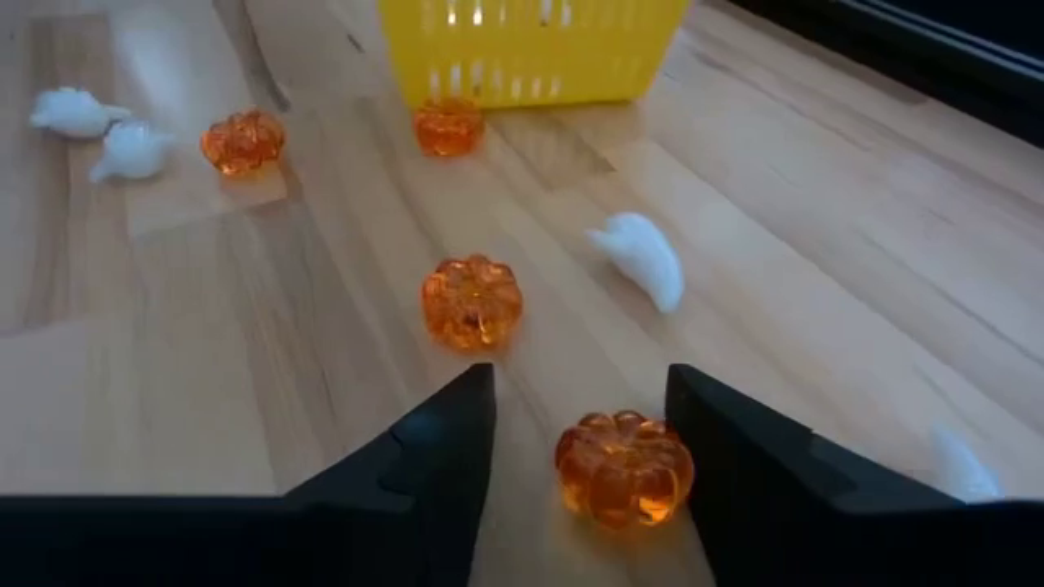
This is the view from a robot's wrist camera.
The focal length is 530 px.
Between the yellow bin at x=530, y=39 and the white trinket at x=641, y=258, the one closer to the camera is the white trinket.
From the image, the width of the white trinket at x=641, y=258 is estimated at 1.4 cm.
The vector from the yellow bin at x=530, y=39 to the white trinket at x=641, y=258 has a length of 9.5 cm.
